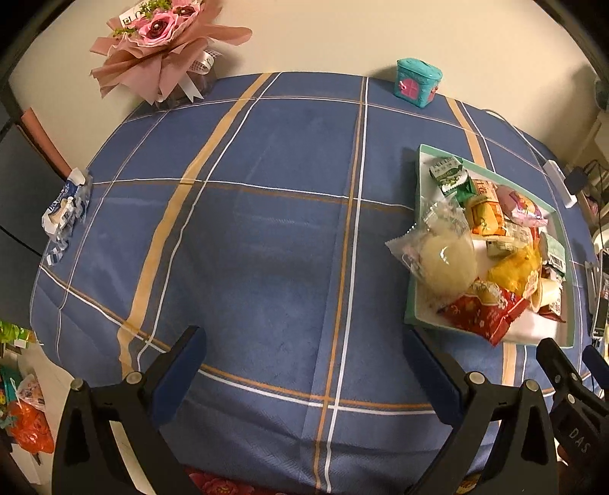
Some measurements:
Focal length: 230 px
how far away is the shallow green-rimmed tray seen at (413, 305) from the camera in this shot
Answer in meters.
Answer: I'd say 0.181m.
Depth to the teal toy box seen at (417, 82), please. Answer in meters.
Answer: 0.294m, roughly.
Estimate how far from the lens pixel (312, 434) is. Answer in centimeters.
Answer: Pixel (312, 434) sits about 16.5cm away.
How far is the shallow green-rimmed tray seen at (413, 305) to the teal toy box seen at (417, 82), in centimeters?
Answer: approx 39.7cm
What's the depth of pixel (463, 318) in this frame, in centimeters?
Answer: Depth: 17.2cm.
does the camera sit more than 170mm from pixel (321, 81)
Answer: yes
